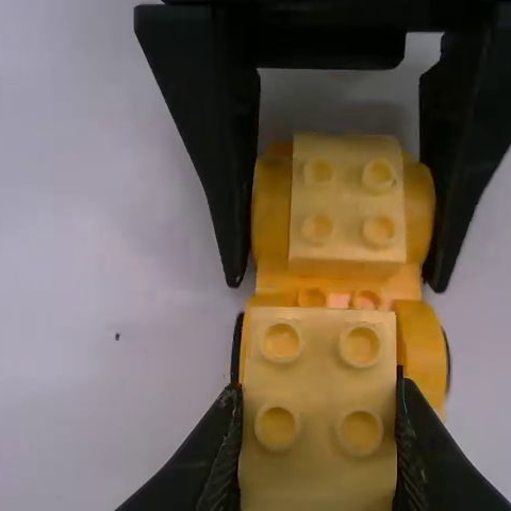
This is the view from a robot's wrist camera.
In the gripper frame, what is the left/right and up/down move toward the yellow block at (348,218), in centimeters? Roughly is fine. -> right: 1, then up: 3
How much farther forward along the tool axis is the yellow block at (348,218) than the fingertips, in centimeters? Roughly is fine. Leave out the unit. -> 4
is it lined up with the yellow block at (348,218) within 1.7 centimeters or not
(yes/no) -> No
